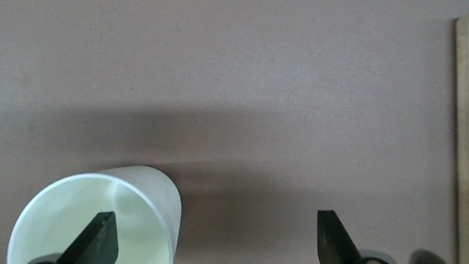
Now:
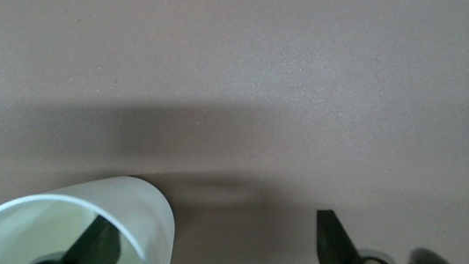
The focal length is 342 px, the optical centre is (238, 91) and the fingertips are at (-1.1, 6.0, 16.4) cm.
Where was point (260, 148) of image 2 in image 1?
[251, 142]
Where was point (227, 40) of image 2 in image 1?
[223, 52]
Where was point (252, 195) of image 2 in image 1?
[246, 181]
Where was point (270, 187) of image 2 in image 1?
[260, 173]
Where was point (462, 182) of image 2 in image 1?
[418, 169]
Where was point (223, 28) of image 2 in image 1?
[220, 43]
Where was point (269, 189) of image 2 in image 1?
[259, 176]
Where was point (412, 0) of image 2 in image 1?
[377, 18]
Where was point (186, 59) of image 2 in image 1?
[190, 69]
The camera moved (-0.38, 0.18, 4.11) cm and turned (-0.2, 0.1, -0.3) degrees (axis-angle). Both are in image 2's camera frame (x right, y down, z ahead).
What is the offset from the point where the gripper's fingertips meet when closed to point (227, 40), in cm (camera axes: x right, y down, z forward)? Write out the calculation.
Same point in image 1: (223, 52)
Lens distortion: small
With the camera's turn undone = (223, 52) rotated by (0.2, -0.1, 0.3) degrees = (223, 51)
Parallax in y = 51 - 40 = 11 px
Pixels from centre = 51 - 91 = -40 px
Depth = (focal length · move down - pixels from centre · move ahead) / parallax = (342 · 0.18 - (-40) · 4.11) / 11 = (61.56 - (-164.4)) / 11 = 225.96 / 11 = 20.5 cm
Right of the camera = (x - centre x) · depth / focal length = (227 - 238) · 20.5 / 342 = -0.7 cm
Down from the camera = (y - centre y) · depth / focal length = (40 - 91) · 20.5 / 342 = -3.1 cm
From the fingertips = (right, down, depth) - fingertips = (-0.7, -3.1, 20.5) - (-1.1, 6.0, 16.4) = (0.4, -9.1, 4.1) cm
Would closing now pinch that exact spot? no
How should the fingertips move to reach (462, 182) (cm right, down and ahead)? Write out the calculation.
Same point in image 1: (418, 169)
Lens distortion: small
With the camera's turn undone = (418, 169) rotated by (0.2, -0.1, 0.3) degrees = (417, 169)
Parallax in x = 417 - 462 = -45 px
Pixels from centre = 417 - 238 = 179 px
Depth = (focal length · move right - pixels from centre · move ahead) / parallax = (342 · (-0.38) - 179 · 4.11) / (-45) = (-129.96 - 735.69) / (-45) = -865.65 / (-45) = 19.2 cm
Right of the camera ≈ 12.7 cm
Down from the camera ≈ 5.2 cm
From the fingertips = (right, down, depth) - fingertips = (12.7, 5.2, 19.2) - (-1.1, 6.0, 16.4) = (13.8, -0.8, 2.8) cm
Would closing now pinch that exact spot? no
